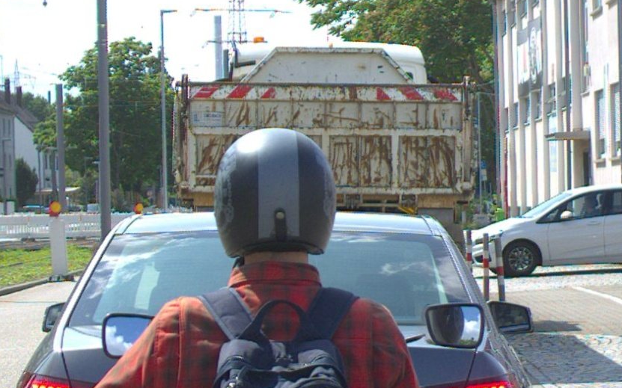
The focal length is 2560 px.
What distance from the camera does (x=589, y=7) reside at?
59.4m

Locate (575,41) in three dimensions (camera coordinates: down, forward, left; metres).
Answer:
(-3.95, 66.65, -6.87)

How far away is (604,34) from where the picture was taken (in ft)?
194

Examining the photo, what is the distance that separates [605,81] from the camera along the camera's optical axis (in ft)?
194

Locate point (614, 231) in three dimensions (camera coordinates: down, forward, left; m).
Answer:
(0.67, 46.17, -5.48)

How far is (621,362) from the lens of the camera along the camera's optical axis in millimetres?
22302

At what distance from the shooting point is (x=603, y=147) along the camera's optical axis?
59406 mm

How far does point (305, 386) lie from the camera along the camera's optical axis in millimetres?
4755

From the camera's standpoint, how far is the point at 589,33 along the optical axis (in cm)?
6312

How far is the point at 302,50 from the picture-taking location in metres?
27.0

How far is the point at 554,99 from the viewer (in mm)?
72212
